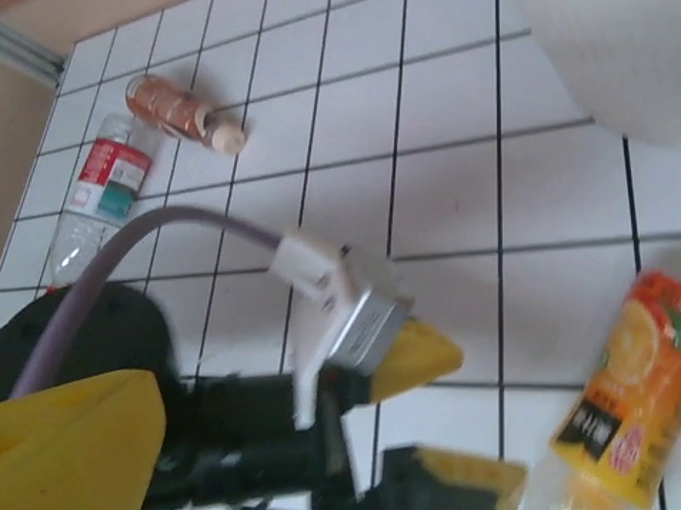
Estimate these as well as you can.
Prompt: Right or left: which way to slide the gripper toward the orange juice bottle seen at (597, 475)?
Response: With respect to the fingers, the orange juice bottle seen at (597, 475) is located on the right.

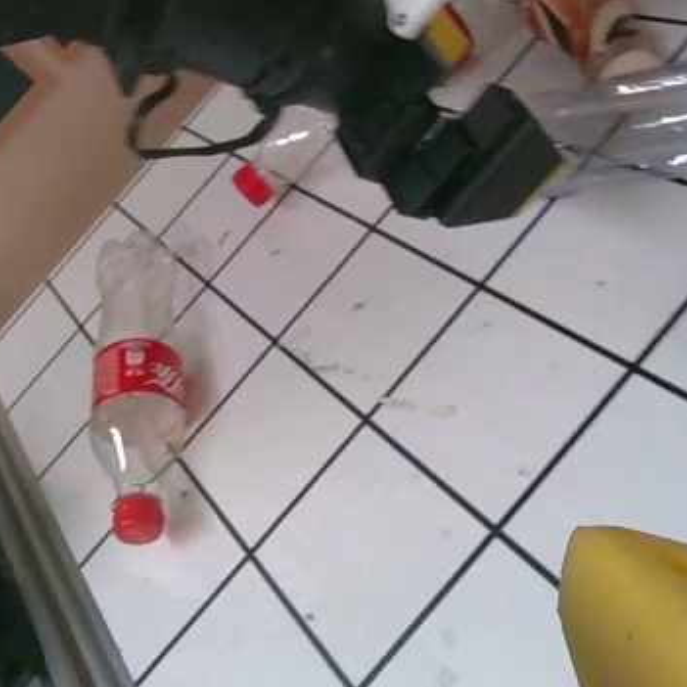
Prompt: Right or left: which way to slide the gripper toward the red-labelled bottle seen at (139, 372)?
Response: With respect to the fingers, the red-labelled bottle seen at (139, 372) is located on the left.

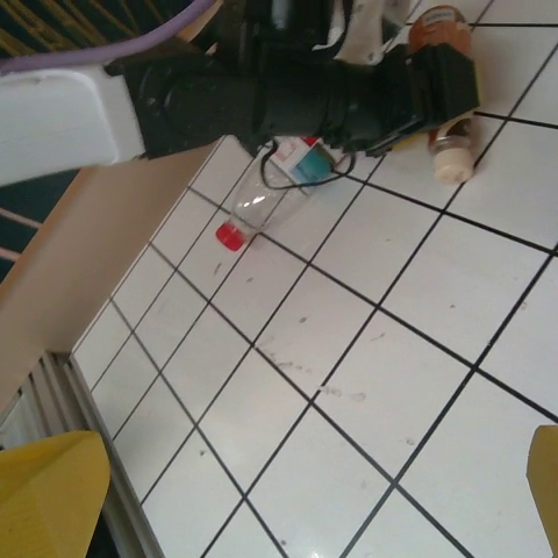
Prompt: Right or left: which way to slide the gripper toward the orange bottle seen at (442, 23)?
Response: With respect to the fingers, the orange bottle seen at (442, 23) is located on the right.

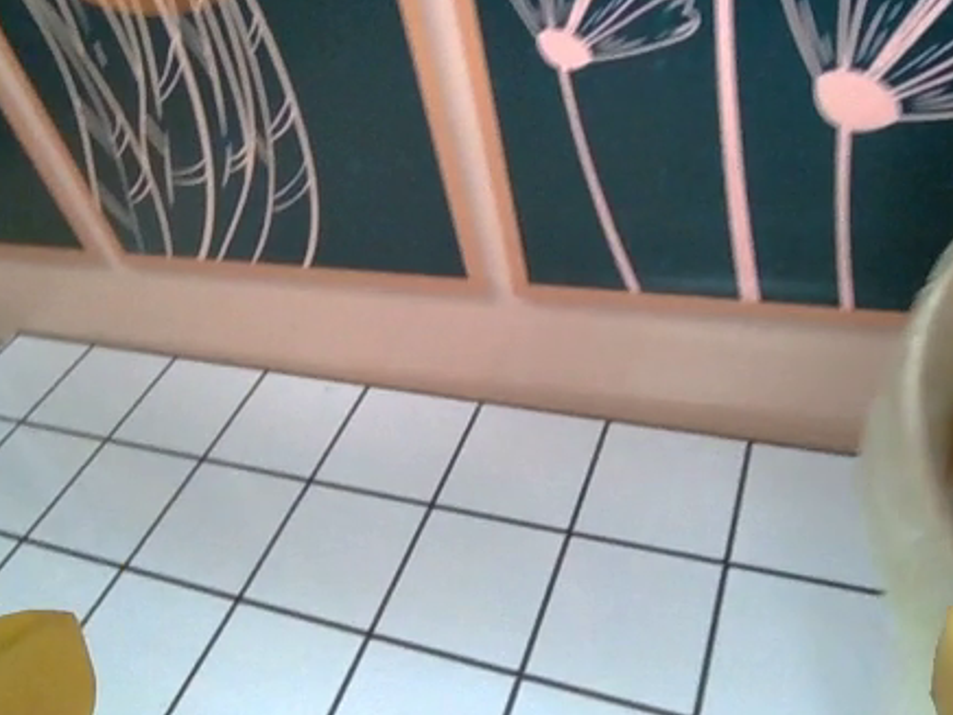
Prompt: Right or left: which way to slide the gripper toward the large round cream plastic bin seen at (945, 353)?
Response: With respect to the fingers, the large round cream plastic bin seen at (945, 353) is located on the right.

